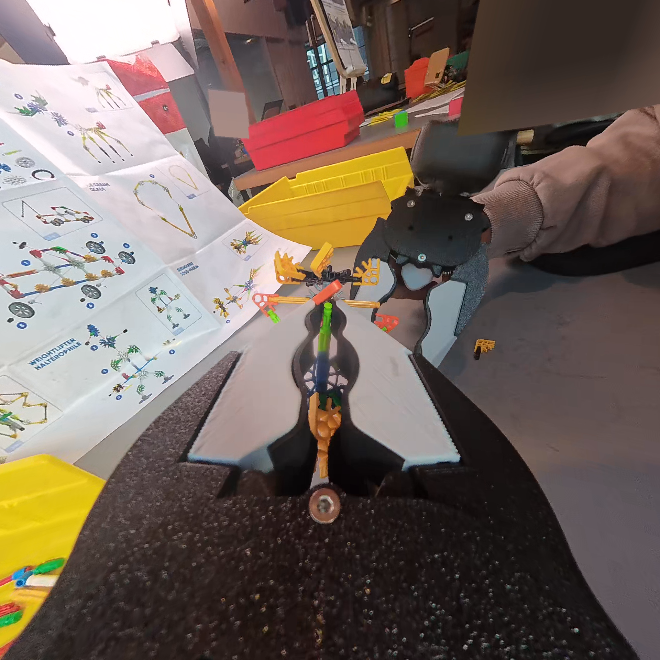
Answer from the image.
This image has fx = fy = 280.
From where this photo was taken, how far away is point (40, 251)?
The depth is 29.3 centimeters.
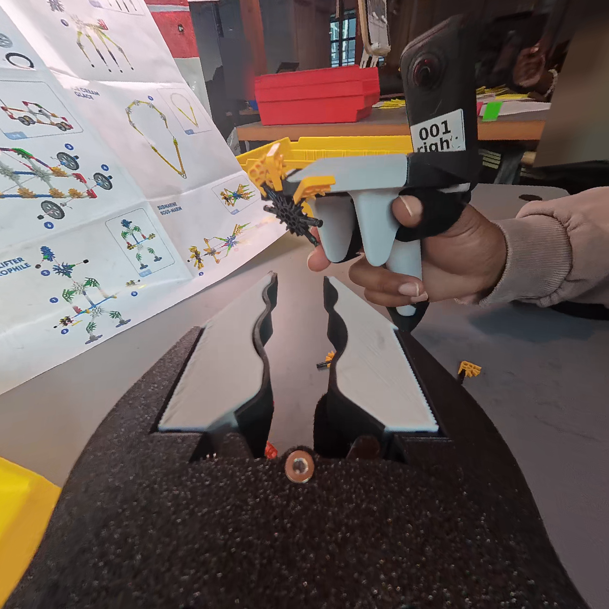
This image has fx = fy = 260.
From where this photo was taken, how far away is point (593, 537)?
The depth is 13.6 centimeters.
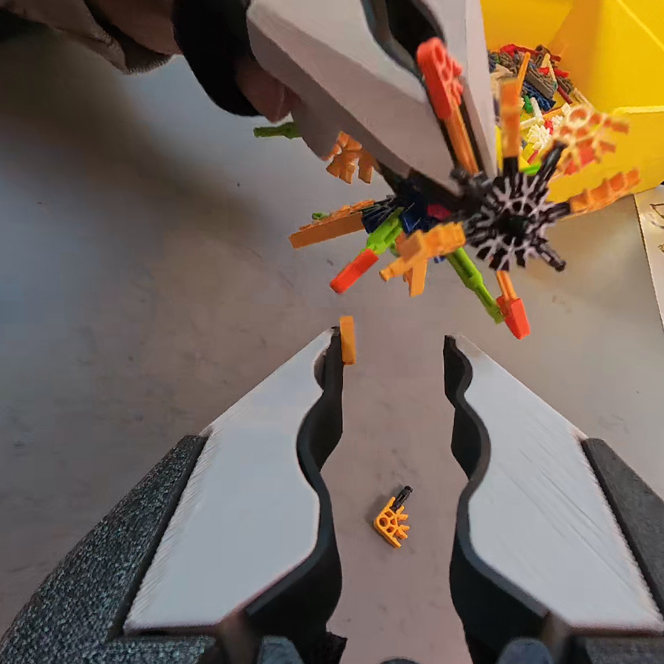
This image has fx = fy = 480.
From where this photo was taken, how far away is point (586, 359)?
The depth is 28.3 centimeters.
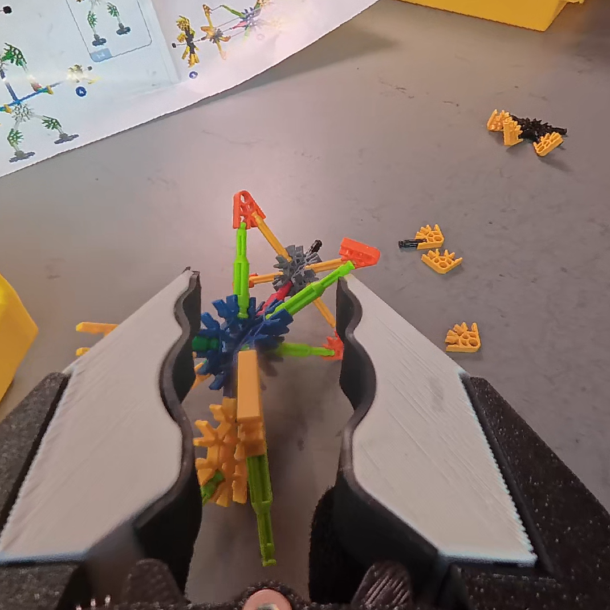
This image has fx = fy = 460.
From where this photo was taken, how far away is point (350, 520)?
The depth is 7.4 centimeters.
